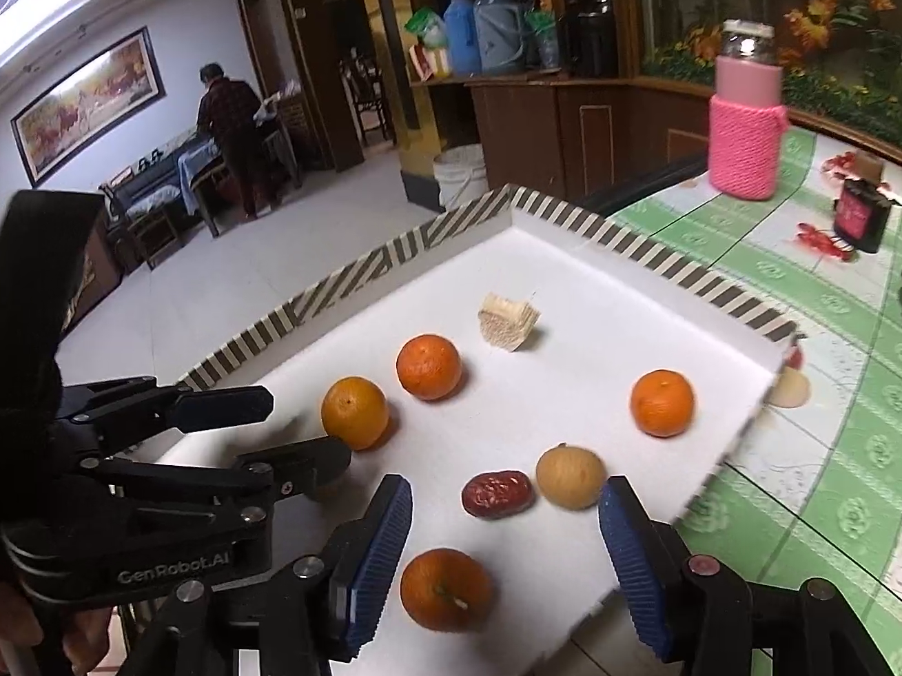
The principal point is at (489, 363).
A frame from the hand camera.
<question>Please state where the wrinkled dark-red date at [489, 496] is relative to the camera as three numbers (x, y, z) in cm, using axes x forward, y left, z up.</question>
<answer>(16.3, 0.5, -4.8)</answer>
